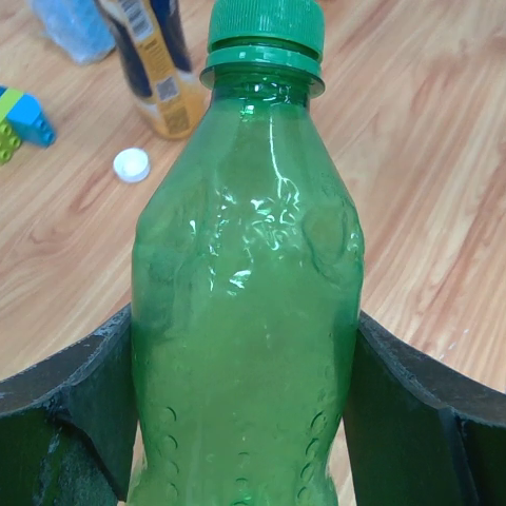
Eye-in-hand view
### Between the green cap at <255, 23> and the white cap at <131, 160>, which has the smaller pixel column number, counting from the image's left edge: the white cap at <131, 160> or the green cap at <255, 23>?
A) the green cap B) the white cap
B

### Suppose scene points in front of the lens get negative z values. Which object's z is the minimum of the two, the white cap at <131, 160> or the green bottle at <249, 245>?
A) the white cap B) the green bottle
A

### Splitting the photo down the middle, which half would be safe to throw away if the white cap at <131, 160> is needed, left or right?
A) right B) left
A

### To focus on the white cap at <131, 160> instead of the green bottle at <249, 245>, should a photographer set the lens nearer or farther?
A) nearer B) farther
B

